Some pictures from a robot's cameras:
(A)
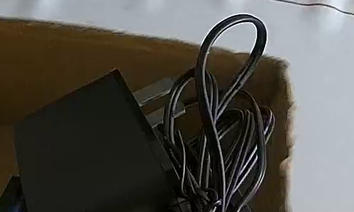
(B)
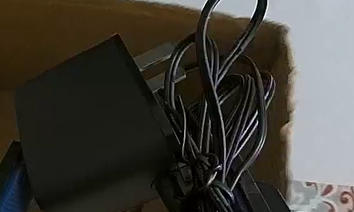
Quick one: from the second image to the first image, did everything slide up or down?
down
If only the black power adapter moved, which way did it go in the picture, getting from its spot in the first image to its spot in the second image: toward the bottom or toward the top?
toward the top
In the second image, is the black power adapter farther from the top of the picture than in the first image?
no
